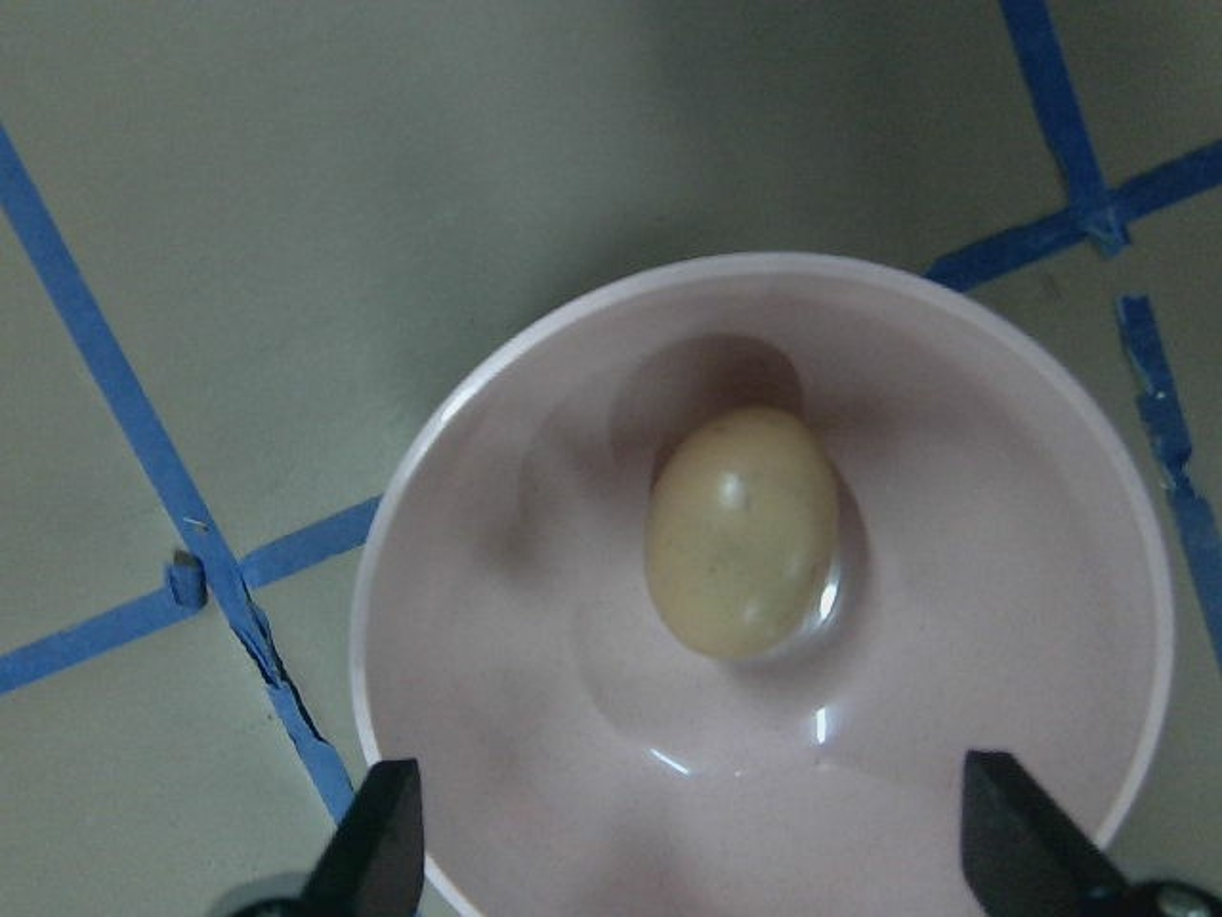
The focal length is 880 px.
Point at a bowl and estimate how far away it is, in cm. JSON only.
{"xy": [613, 772], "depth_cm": 21.7}
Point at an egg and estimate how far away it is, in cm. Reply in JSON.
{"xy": [745, 514], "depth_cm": 19.0}
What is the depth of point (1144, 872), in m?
0.24
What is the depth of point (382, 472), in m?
0.23
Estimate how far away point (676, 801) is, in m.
0.22
